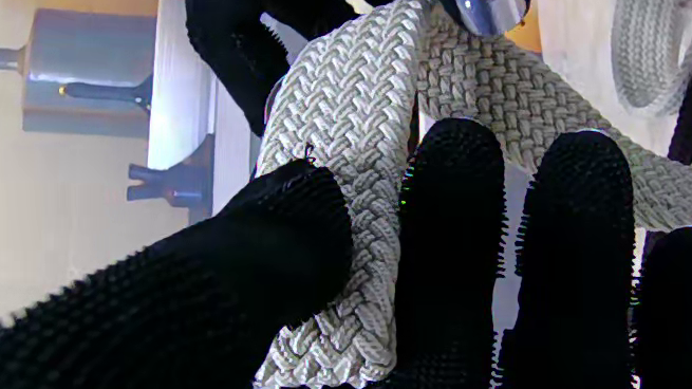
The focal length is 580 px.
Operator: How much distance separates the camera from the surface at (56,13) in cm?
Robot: About 47.8 cm.
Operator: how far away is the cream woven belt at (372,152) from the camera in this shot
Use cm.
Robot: About 11.9 cm.
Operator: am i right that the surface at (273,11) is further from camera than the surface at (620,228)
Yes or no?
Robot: Yes.
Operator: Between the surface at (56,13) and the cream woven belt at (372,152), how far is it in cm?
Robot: About 44.2 cm.
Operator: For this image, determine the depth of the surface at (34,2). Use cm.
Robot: About 47.9 cm.
